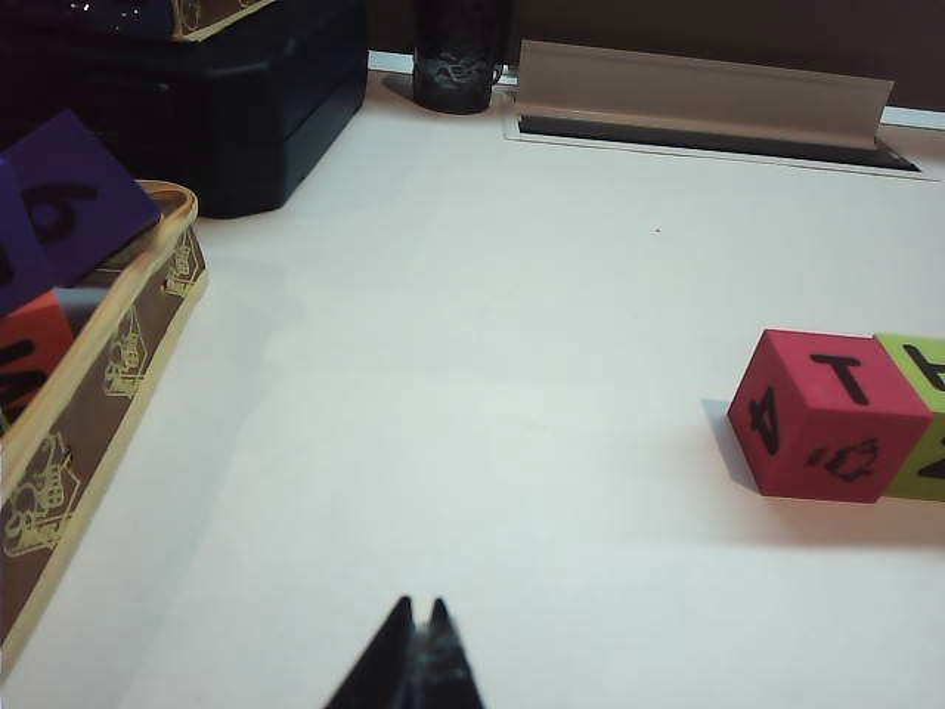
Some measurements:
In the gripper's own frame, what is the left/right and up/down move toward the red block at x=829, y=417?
Right 13.8 cm, down 6.4 cm

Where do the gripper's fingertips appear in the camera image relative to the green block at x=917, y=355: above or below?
Below

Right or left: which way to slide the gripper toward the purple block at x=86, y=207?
Left

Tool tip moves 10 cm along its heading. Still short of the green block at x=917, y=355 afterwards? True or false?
True

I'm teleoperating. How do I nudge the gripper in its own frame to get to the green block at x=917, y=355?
Right 19.2 cm, down 6.0 cm, forward 18.9 cm

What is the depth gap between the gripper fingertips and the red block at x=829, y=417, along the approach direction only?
Approximately 14.8 cm

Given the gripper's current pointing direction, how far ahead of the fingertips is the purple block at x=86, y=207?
Approximately 20.1 cm

